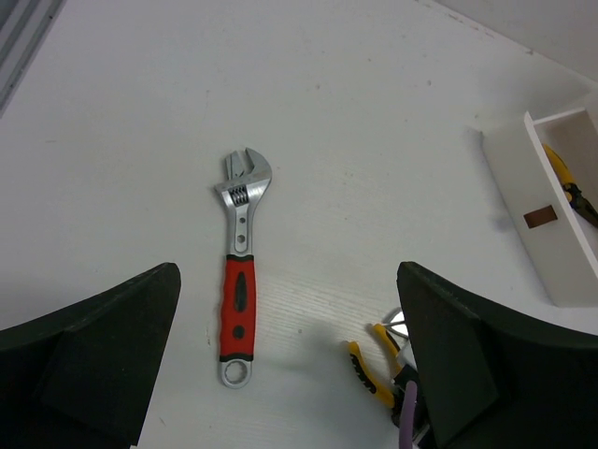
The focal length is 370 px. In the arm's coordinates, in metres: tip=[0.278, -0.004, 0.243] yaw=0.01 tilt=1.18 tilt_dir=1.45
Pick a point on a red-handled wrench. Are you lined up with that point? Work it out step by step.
Red-handled wrench: at (249, 177)
Spot straight below the gripper: (228, 307)
Gap right in the picture ≈ 0.016 m
Gap up in the picture ≈ 0.141 m
Picture right, in the arm's axes = (cos(yaw), sin(yaw)) = (cos(0.01), sin(0.01)) = (1.000, 0.010)
Picture up, in the arm's axes = (-sin(yaw), cos(yaw)) = (-0.010, 1.000)
Move = gap right · picture right + gap up · picture up = 0.016 · (1.000, 0.010) + 0.141 · (-0.010, 1.000) = (0.015, 0.141) m
New position = tip + move = (0.278, -0.004) + (0.015, 0.141) = (0.293, 0.137) m
Length of the move = √(0.015² + 0.141²) = 0.142 m
Lined up (within 0.02 m)? 0.142 ≥ 0.02, so no
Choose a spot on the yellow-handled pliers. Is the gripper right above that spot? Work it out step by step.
Yellow-handled pliers: at (383, 392)
Spot straight below the gripper: (228, 307)
Gap right in the picture ≈ 0.169 m
Gap up in the picture ≈ -0.088 m
Picture right, in the arm's axes = (cos(yaw), sin(yaw)) = (cos(0.01), sin(0.01)) = (1.000, 0.010)
Picture up, in the arm's axes = (-sin(yaw), cos(yaw)) = (-0.010, 1.000)
Move = gap right · picture right + gap up · picture up = 0.169 · (1.000, 0.010) + (-0.088) · (-0.010, 1.000) = (0.170, -0.086) m
New position = tip + move = (0.278, -0.004) + (0.170, -0.086) = (0.448, -0.090) m
Length of the move = √(0.170² + (-0.086)²) = 0.191 m
Lined up (within 0.02 m)? 0.191 ≥ 0.02, so no
